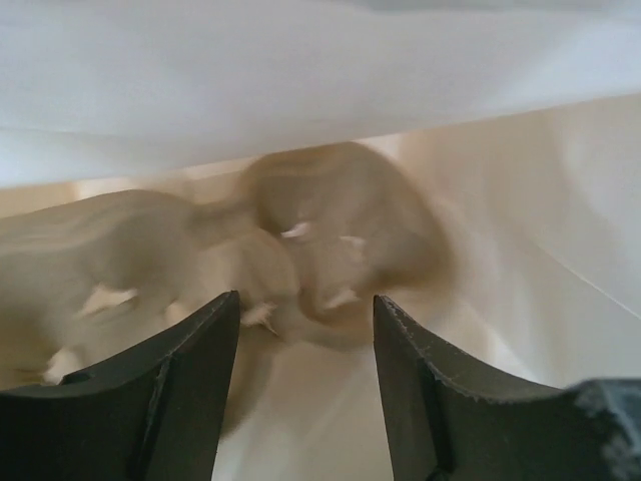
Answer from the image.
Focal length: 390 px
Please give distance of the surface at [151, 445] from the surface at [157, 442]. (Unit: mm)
3
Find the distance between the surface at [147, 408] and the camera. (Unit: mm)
71
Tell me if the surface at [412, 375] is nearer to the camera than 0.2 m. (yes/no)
yes
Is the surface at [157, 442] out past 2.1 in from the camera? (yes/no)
yes
